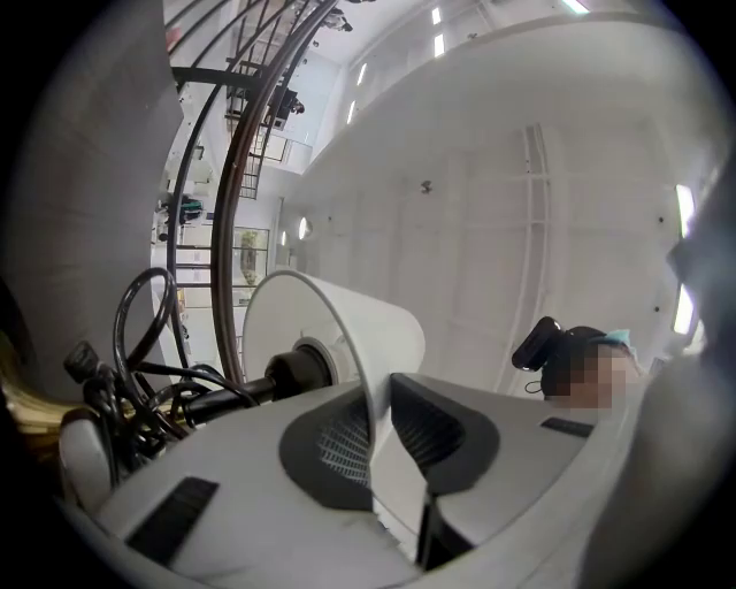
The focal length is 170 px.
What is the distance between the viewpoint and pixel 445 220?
2444 millimetres

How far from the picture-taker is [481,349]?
202.2 cm

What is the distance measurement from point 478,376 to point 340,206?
459.1 centimetres

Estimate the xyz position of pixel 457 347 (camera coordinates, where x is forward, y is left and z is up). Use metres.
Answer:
(2.326, -1.232, -0.807)

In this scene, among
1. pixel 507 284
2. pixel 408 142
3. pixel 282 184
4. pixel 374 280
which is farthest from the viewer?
pixel 282 184

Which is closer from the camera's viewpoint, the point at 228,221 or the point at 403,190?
the point at 228,221

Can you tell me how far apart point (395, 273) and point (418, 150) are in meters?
2.213

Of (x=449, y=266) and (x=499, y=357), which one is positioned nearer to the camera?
(x=499, y=357)

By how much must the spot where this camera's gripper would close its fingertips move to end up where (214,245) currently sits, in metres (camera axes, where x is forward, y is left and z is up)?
(0.375, 0.576, 0.223)

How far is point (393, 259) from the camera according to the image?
329.0 cm

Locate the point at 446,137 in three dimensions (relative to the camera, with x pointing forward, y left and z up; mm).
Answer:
(1933, -1093, 2296)

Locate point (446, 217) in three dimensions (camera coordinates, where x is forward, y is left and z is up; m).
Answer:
(2.419, -1.133, 1.147)

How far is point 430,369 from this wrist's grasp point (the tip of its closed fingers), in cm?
302.3

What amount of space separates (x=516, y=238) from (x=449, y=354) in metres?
1.841

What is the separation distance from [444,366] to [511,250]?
6.235ft

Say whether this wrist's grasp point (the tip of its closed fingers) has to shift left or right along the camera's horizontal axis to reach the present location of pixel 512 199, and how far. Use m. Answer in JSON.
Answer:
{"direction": "right", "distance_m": 1.693}

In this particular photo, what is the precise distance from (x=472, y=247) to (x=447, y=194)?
0.954 meters

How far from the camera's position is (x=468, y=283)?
2.203 metres

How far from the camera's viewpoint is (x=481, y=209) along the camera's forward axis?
1983 millimetres

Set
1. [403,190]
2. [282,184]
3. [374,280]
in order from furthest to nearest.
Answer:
[282,184] → [374,280] → [403,190]

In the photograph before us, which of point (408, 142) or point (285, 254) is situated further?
point (285, 254)

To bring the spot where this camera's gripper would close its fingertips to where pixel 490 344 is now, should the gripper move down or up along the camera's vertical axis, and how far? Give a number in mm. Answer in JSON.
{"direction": "down", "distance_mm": 607}

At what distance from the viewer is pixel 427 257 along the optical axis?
2745 millimetres

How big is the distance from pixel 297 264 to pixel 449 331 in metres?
5.560

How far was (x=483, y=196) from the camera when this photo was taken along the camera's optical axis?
6.324 feet

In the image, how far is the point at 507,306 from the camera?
5.769 ft

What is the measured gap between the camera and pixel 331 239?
15.403 ft
